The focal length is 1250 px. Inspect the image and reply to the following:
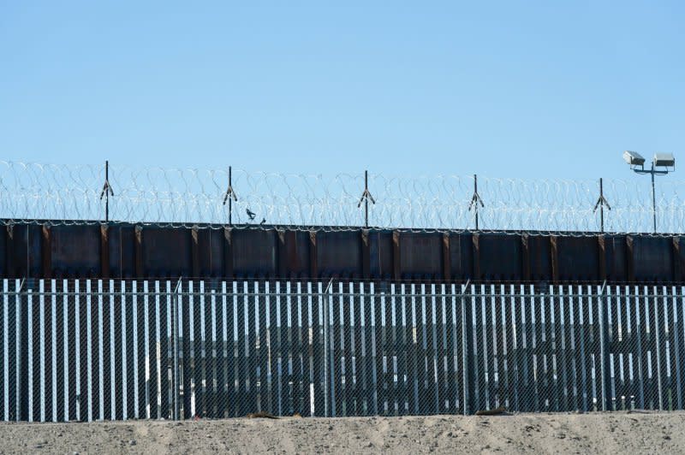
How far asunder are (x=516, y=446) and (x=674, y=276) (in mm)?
9106

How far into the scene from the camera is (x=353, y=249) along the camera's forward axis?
2736 cm

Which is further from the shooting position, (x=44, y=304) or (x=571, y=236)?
(x=571, y=236)

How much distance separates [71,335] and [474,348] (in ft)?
28.8

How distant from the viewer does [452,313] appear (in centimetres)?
2708

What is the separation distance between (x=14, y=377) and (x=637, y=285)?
14731mm

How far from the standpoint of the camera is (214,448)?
69.8 ft

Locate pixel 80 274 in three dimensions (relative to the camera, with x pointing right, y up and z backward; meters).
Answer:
(-5.34, -0.95, -25.42)

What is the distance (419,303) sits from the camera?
2638 centimetres

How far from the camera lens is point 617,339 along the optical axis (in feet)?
93.9

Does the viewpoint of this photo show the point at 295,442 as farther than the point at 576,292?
No

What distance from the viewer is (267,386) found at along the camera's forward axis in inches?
1005

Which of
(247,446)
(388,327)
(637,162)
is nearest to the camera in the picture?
(247,446)

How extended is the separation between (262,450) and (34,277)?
6.63 m

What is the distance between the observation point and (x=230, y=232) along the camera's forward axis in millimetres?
26375

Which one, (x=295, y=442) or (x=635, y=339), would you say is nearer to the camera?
(x=295, y=442)

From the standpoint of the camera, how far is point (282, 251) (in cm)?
2678

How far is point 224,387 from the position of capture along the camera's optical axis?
2542 cm

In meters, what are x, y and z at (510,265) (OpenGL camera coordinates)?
(3.87, -0.88, -28.66)

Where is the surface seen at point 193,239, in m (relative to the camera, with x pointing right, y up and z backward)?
(-3.12, -0.26, -26.12)

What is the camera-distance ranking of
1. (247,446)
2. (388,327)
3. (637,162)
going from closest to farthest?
(247,446), (388,327), (637,162)

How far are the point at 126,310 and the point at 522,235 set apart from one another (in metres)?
9.46

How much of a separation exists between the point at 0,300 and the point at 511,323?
1098cm
